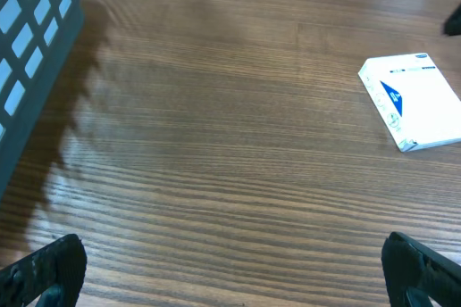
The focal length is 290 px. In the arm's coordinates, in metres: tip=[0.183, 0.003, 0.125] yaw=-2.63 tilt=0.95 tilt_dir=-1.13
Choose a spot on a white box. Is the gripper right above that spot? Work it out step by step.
White box: pixel (426, 116)
Going straight down, the gripper lands at: (215, 279)
Error right in the picture ≈ 0.200 m
Error up in the picture ≈ 0.148 m
Picture right, in the arm's axes = (cos(yaw), sin(yaw)) = (cos(-2.63), sin(-2.63)) = (-0.872, -0.490)
Picture up, in the arm's axes = (-sin(yaw), cos(yaw)) = (0.490, -0.872)
Move = error right × picture right + error up × picture up = 0.200 × (-0.872, -0.490) + 0.148 × (0.490, -0.872) = (-0.102, -0.227) m
New position = tip + move = (0.183, 0.003) + (-0.102, -0.227) = (0.081, -0.224) m
Length of the move = √((-0.102)² + (-0.227)²) = 0.249 m
Lined up (within 0.02 m)? 0.249 ≥ 0.02, so no
